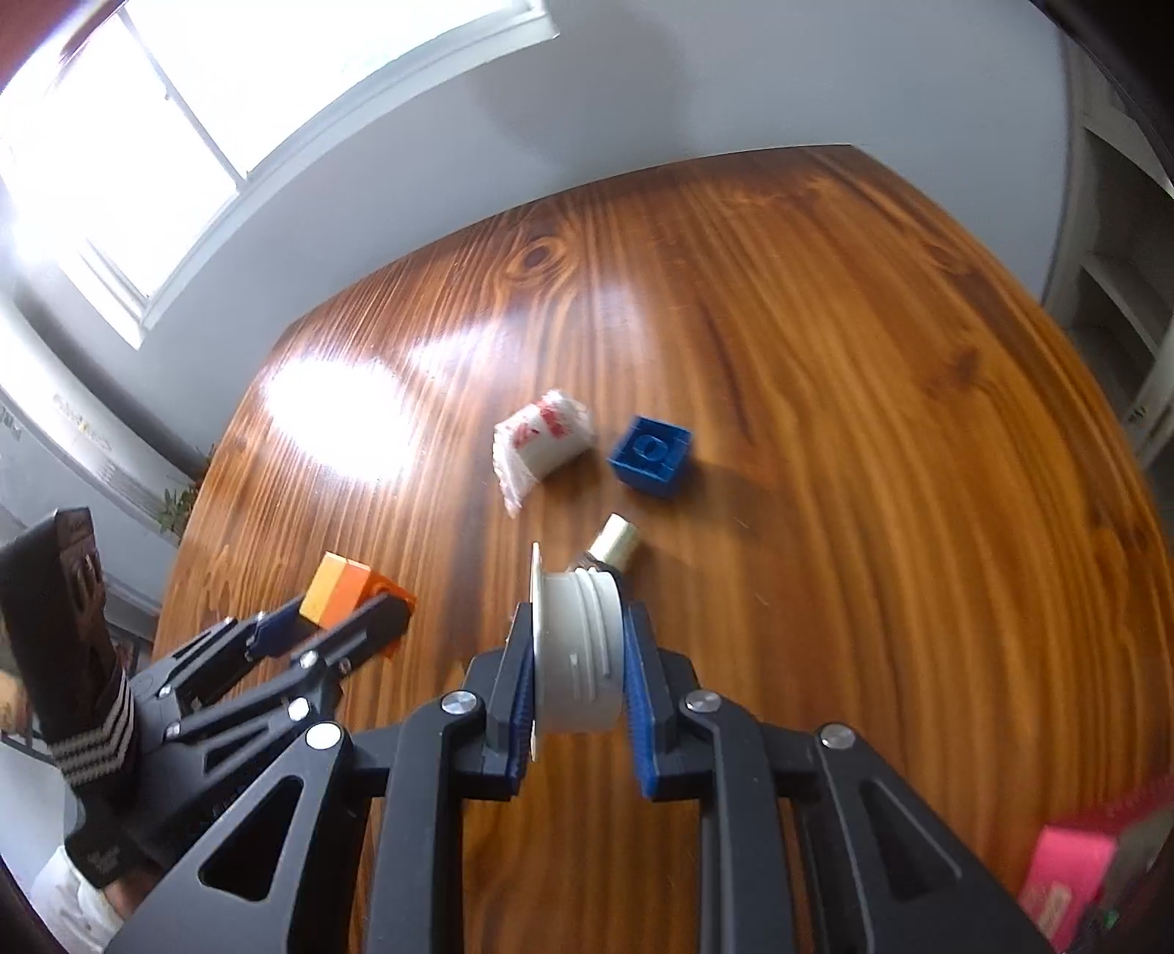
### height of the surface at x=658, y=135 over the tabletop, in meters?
It's 0.031 metres up.

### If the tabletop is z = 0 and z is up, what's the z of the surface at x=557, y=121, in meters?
Its height is 0.092 metres.

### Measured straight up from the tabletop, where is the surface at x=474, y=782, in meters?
Its height is 0.136 metres.

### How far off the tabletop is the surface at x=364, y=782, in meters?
Its height is 0.144 metres.

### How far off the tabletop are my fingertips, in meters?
The drop is 0.079 metres.

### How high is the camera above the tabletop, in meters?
It's 0.202 metres up.

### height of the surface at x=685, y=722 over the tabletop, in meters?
Its height is 0.119 metres.

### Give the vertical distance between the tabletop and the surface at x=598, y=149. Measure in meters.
It's 0.032 metres up.

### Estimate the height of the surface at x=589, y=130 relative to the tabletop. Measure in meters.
It's 0.064 metres up.

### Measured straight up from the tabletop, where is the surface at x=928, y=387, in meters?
Its height is 0.000 metres.

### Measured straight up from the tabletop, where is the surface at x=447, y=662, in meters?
It's 0.000 metres up.

